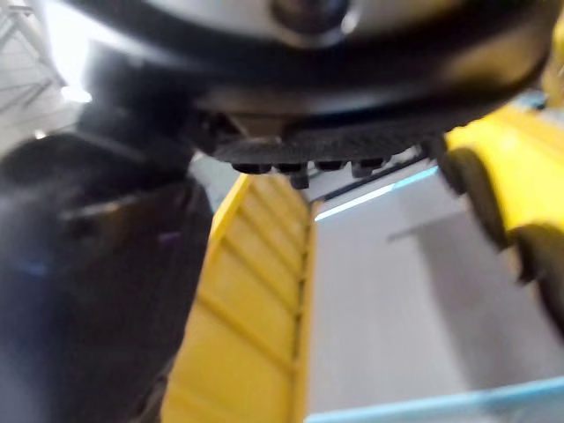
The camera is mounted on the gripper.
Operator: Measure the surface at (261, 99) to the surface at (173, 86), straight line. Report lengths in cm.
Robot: about 1.6 centimeters
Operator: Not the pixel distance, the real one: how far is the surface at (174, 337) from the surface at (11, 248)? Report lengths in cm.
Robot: about 3.7 centimeters
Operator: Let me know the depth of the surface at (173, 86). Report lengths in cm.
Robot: about 4.7 centimeters
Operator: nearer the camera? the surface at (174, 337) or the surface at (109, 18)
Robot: the surface at (109, 18)
